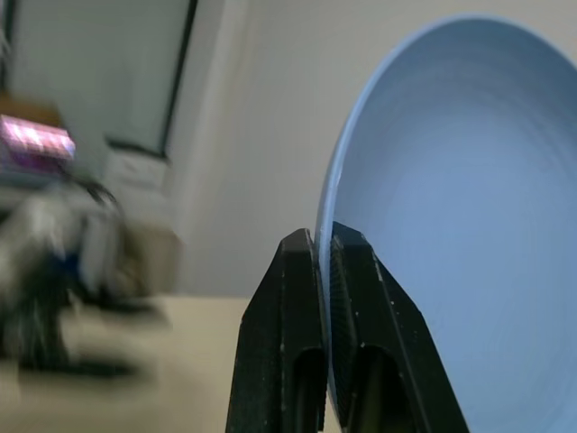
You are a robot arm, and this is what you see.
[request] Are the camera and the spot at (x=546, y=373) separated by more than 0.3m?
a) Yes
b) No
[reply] b
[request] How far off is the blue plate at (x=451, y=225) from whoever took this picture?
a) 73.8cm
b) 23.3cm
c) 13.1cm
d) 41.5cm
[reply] c
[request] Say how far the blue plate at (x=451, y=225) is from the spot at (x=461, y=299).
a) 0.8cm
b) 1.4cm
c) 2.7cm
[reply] c
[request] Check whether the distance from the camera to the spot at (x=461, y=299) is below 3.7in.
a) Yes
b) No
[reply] b
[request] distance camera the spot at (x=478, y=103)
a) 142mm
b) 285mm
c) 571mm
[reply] a
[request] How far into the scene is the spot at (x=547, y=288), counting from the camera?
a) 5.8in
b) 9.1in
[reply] a
